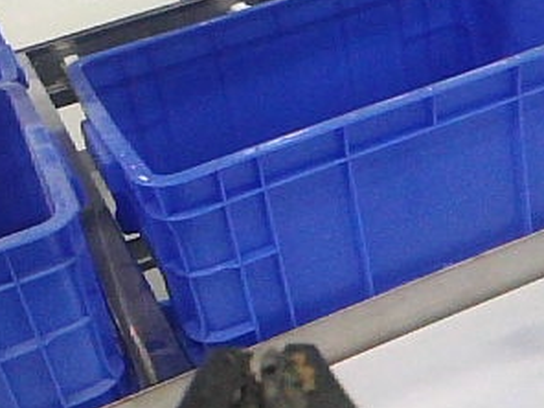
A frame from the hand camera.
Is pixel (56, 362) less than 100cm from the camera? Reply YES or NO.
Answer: YES
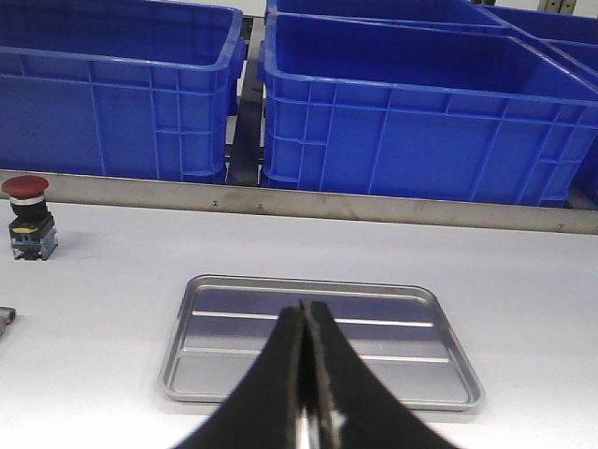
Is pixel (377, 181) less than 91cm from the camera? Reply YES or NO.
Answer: YES
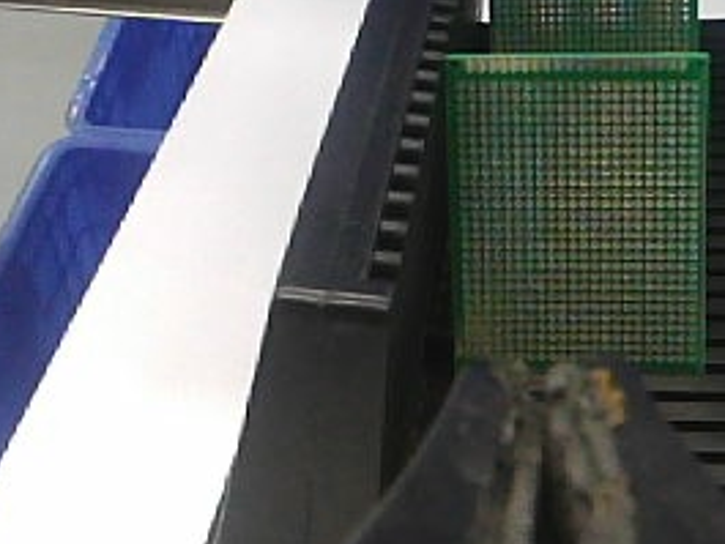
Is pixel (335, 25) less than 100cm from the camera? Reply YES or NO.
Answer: YES
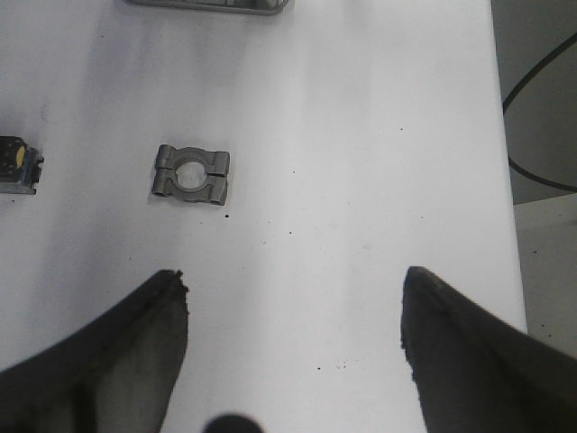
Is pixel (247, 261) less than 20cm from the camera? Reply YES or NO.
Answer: NO
